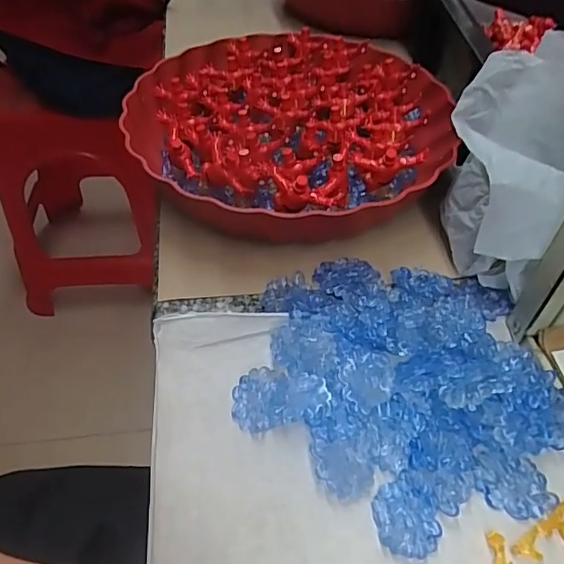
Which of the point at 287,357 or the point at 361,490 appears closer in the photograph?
the point at 361,490

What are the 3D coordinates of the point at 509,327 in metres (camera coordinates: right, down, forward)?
(0.138, 0.028, 0.320)

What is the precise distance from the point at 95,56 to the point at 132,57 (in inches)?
2.60

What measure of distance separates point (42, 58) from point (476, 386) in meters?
0.85

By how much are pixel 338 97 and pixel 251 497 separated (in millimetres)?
303

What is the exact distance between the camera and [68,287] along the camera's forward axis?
118.4 cm

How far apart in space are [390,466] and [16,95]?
94.6cm

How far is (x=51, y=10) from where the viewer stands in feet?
2.52

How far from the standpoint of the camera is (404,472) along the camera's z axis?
25.6 centimetres

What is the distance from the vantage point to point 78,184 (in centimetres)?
145.3

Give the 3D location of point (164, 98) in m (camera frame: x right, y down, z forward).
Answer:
(-0.092, -0.143, 0.407)

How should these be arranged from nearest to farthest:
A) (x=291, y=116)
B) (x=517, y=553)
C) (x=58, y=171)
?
1. (x=517, y=553)
2. (x=291, y=116)
3. (x=58, y=171)

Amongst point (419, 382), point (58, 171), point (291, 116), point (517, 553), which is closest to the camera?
point (517, 553)

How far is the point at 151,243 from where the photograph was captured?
1139 mm

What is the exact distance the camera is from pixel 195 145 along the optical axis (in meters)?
0.38

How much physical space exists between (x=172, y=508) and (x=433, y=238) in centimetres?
26.0

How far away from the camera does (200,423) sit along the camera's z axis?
0.27 m

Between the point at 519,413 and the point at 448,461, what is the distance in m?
0.04

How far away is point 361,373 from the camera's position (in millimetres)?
279

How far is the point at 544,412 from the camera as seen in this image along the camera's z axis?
267 millimetres

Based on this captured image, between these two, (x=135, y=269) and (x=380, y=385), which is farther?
(x=135, y=269)

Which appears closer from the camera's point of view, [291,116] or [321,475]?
[321,475]

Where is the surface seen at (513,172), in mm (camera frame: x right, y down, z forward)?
(117, -55, 269)
